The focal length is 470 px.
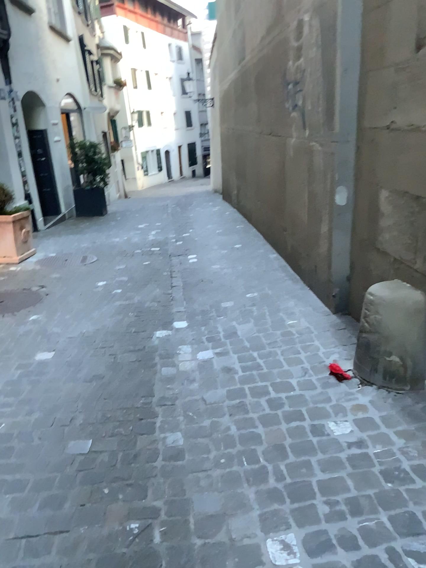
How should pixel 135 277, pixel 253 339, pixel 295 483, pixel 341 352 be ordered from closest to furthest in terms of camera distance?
1. pixel 295 483
2. pixel 341 352
3. pixel 253 339
4. pixel 135 277

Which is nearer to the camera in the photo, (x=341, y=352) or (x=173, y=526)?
(x=173, y=526)

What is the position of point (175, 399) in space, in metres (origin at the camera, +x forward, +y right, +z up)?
(2.35, -0.18, -0.61)

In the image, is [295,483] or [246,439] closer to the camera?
[295,483]

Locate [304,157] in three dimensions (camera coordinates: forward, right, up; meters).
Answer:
(3.86, 0.75, 0.98)

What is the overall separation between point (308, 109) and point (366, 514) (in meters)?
2.84

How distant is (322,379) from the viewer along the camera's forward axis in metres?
2.40

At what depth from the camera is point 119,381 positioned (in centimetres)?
254

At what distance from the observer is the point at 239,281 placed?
13.4 feet

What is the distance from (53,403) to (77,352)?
1.97 ft

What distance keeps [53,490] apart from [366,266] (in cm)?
210

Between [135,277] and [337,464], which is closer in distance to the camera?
[337,464]

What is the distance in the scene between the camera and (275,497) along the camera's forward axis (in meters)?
1.66

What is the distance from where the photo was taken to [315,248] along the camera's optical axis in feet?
11.6

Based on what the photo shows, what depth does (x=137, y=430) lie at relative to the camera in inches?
82.5

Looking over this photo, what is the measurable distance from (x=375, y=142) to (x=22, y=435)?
235 centimetres

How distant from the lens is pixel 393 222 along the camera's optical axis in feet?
8.29

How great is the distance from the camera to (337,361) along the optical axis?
8.38 feet

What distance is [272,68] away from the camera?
489 centimetres

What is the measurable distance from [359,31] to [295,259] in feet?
6.89

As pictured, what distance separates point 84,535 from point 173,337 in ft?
5.31

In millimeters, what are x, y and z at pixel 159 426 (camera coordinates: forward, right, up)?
(2129, -236, -669)

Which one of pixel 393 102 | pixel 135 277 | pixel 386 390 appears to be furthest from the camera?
pixel 135 277
